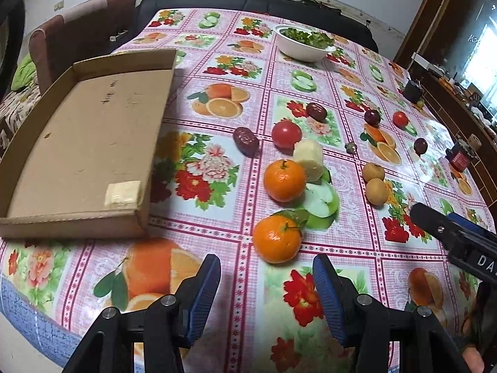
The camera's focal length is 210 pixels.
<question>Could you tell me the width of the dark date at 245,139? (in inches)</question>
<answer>About 0.8 inches across.</answer>
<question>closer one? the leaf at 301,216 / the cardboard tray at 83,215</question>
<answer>That would be the cardboard tray.</answer>
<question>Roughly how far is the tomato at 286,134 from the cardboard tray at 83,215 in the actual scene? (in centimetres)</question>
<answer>Around 18.9 centimetres, point to point.</answer>
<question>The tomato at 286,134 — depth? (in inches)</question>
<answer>Roughly 8.1 inches.</answer>
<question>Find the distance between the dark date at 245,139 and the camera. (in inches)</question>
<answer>It's 7.8 inches away.</answer>
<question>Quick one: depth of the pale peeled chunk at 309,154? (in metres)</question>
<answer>I'd estimate 0.186 metres.</answer>
